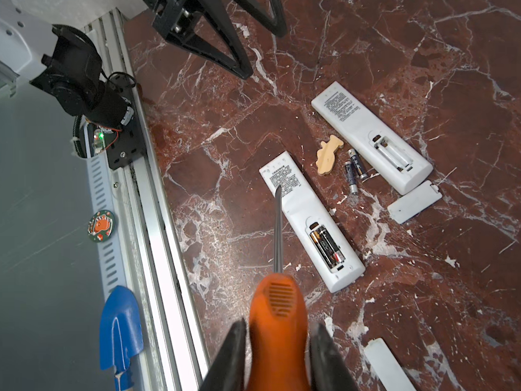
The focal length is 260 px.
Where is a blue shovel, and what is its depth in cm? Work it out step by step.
Position in the image: (121, 338)
Endpoints: (99, 349), (142, 349)
Size in the image = 142 - 99 = 43 px
Physical size ~ 6.0 cm
Distance = focal length * physical size / size in the image = 260 * 6.0 / 43 = 36.3 cm
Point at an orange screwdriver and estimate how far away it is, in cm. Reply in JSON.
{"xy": [277, 390], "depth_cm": 6.3}
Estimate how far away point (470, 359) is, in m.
0.265
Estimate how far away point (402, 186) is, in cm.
31.7
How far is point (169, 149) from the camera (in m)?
0.448
